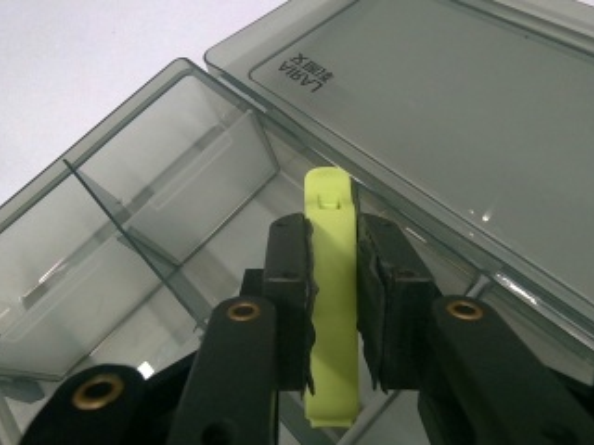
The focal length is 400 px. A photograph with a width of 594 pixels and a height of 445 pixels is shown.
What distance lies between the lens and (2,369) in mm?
134

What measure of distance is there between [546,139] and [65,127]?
24.2 centimetres

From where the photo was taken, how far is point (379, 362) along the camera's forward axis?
0.076m

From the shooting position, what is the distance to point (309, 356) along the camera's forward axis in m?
0.082

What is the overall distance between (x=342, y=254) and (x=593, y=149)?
0.128m

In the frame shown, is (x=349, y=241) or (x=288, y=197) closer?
(x=349, y=241)

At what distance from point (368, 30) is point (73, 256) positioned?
0.592 ft

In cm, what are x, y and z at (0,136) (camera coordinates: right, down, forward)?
(-17.4, -5.1, 23.5)

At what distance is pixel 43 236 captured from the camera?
16.9 cm

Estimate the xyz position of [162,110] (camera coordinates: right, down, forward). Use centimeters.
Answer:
(-5.8, -4.8, 17.2)

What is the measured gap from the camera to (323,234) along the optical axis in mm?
90

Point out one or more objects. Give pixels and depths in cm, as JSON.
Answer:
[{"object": "lid", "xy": [481, 130], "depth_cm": 16.8}, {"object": "strip", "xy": [325, 197], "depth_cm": 9.3}]

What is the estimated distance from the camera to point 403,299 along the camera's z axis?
0.072m

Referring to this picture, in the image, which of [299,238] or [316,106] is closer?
[299,238]

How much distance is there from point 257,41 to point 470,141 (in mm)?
114

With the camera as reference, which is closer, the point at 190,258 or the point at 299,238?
the point at 299,238

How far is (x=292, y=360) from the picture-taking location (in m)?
0.073

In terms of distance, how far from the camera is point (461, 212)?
154 mm
